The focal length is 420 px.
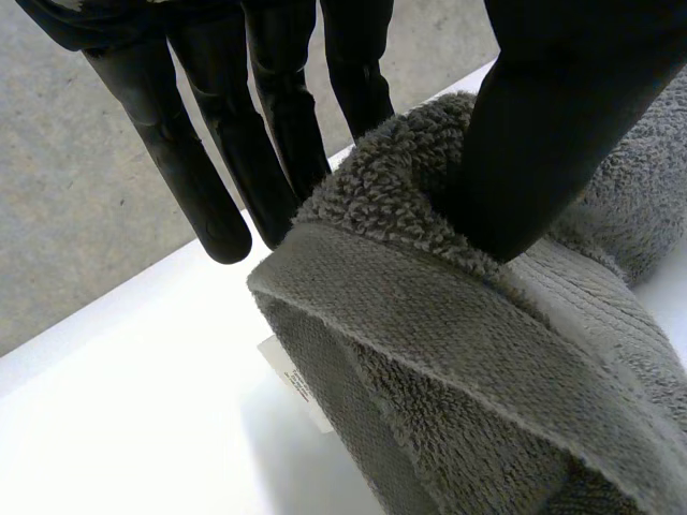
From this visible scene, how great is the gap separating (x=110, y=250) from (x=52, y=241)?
0.072m

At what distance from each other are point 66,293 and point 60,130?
0.228 metres

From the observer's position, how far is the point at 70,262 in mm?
596

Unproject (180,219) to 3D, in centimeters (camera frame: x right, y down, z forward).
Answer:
(-25.1, -6.4, 64.4)

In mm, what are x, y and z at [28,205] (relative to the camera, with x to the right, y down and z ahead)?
(-418, -74, 553)

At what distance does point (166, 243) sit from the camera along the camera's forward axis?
2.107 ft

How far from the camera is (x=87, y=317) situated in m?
0.561

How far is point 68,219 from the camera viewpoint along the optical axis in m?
0.579

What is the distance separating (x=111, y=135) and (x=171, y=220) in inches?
5.52

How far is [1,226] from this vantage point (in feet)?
1.796

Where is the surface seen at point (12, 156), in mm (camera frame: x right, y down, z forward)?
(-420, -133, 528)

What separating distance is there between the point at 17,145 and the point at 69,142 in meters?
0.056

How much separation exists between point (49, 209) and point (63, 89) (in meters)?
0.159

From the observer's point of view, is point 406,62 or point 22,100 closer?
point 22,100

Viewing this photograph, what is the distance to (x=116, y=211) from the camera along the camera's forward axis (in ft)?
1.980

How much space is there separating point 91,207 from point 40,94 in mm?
150

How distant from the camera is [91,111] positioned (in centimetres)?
54.9

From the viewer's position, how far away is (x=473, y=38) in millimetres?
777

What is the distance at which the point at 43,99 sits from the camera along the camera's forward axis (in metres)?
0.521

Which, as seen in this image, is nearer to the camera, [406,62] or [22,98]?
[22,98]

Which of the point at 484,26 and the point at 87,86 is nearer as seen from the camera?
the point at 87,86
